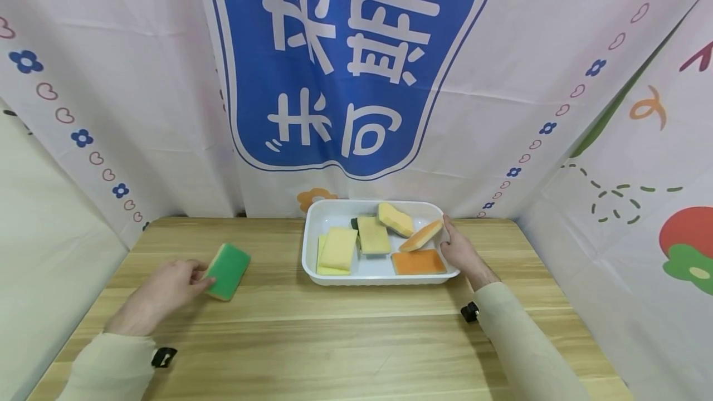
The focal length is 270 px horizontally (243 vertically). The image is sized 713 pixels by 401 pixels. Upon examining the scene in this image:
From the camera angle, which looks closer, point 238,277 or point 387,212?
point 238,277

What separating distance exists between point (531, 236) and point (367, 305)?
537mm

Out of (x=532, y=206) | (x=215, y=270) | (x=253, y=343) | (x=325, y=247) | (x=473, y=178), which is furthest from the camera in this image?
(x=532, y=206)

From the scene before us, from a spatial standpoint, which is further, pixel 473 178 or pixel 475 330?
pixel 473 178

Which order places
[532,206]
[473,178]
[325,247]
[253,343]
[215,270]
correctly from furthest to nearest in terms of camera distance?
[532,206]
[473,178]
[325,247]
[215,270]
[253,343]

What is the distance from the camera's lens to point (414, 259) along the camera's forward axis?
0.652 meters

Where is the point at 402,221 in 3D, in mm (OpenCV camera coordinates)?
(98, 60, 700)

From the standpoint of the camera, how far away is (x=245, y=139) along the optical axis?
0.518m

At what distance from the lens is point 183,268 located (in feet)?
1.448

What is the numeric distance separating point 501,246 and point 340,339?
497 mm

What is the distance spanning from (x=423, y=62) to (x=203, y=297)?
646mm

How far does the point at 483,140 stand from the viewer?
1.997 feet

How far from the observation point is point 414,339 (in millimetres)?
527

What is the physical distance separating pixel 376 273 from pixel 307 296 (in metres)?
0.159

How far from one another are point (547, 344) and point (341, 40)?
615 millimetres

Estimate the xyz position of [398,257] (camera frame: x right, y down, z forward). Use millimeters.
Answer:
(82, 152, 655)

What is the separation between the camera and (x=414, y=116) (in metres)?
0.534

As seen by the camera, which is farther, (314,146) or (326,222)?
(326,222)

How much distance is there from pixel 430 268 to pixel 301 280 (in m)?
0.300

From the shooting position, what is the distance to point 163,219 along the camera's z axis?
696 millimetres

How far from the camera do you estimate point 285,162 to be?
1.895ft

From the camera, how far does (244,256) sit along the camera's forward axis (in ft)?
1.988

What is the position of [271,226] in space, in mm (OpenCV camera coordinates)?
(-247, 75, 710)
